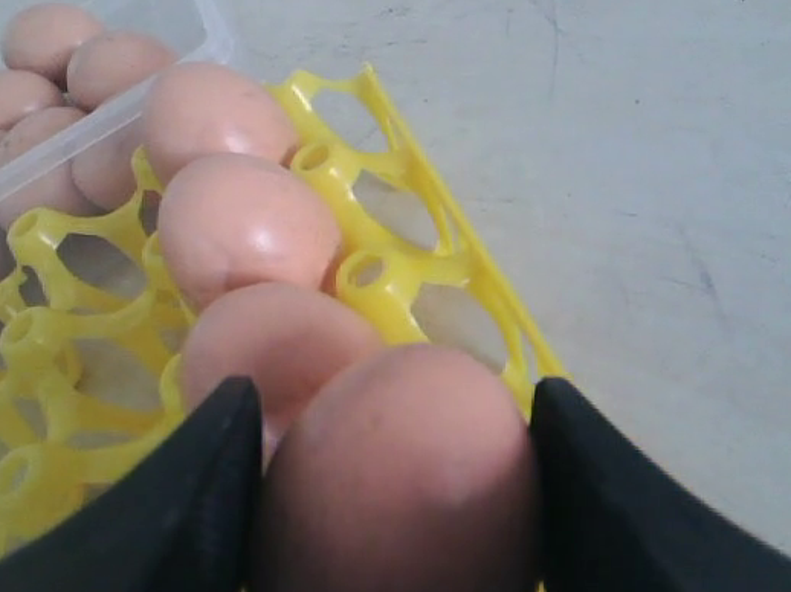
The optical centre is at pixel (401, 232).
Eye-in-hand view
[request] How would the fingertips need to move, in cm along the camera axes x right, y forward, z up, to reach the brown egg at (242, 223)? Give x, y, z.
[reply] (-3.6, 5.2, 3.4)
